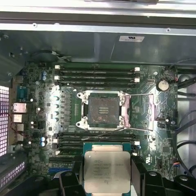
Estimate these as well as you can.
What distance separates the black-framed socket at pixel x=104, y=110 from the camera?
(A) 30.9 centimetres
(B) 17.4 centimetres
A
How far is the black-framed socket at pixel x=104, y=110 located from the motherboard at pixel x=65, y=106?
(A) 15.7 centimetres
(B) 7.5 centimetres
(C) 32.8 centimetres
B
In this picture, how far from the camera is the motherboard at pixel x=65, y=106?
(A) 30.9 centimetres
(B) 63.9 centimetres
A
Estimate how far from the lens point x=10, y=60 is.
(A) 22.8 centimetres
(B) 13.3 centimetres
A
Need to know the nearer one: point x=130, y=27 or point x=158, y=89.
(A) point x=158, y=89
(B) point x=130, y=27
B
